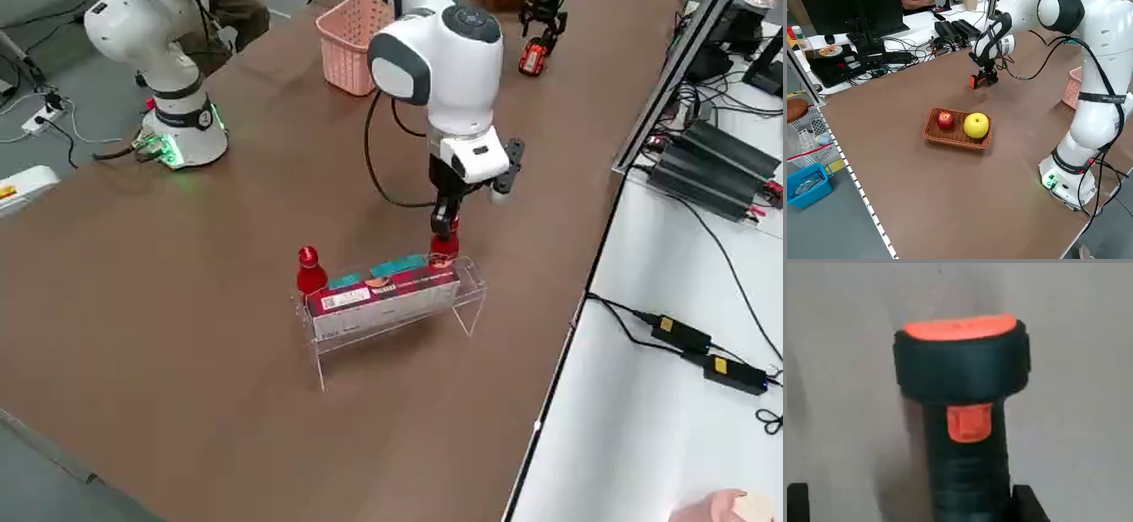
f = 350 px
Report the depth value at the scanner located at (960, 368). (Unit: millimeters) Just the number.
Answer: 112
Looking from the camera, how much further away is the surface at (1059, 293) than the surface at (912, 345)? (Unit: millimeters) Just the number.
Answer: 63
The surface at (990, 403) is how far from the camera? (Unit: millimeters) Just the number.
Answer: 118
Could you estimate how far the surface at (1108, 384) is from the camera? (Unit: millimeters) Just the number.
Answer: 196
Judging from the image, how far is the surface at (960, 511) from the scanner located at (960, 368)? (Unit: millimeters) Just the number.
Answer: 56
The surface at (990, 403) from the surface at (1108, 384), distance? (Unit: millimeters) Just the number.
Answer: 106
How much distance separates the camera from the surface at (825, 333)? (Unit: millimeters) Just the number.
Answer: 167
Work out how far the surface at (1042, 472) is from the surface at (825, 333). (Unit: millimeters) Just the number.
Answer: 142
